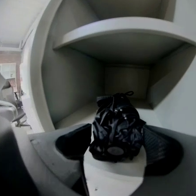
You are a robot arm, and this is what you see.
depth from camera for point [152, 70]
Roughly is fine. 248 millimetres
Between point [90, 87] and point [80, 80], which is at greater depth? point [90, 87]
If I'm looking through this camera, how far away is point [147, 114]? Roughly is fine. 206 millimetres
Check which of point [151, 96] and point [104, 83] is farther from the camera. point [104, 83]
Depth of point [99, 95] from the viewer? Roughly is fine. 398 millimetres
